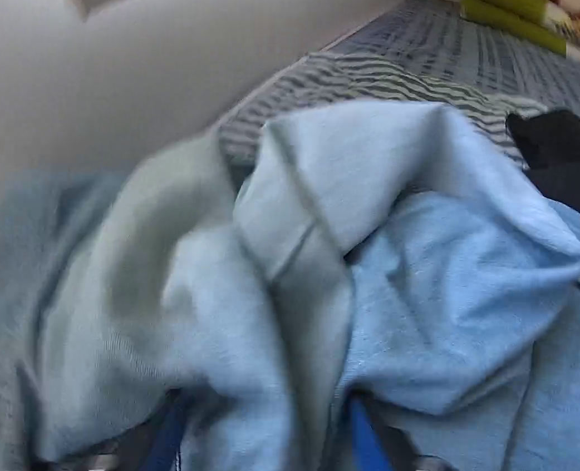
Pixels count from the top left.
> Of the surface at (334, 179) and the surface at (334, 393), which sits deeper in the scene?
The surface at (334, 179)
> How far off is the jeans located at (457, 312) from whoever took this picture? (Unit: inches) No need to be exact.
4 in
> Which one's further back, the surface at (322, 158) or the surface at (404, 329)?
The surface at (322, 158)
> Give me the range from the camera to the surface at (281, 263). (Unit: inches) No need to be exact.
4 in
> What's the depth of the surface at (165, 134) in this frame? (Unit: inches) No need to be exact.
16 in
> Compute the depth of the surface at (197, 283) in camera coordinates. (Unit: inches) No need to be exact.
4 in
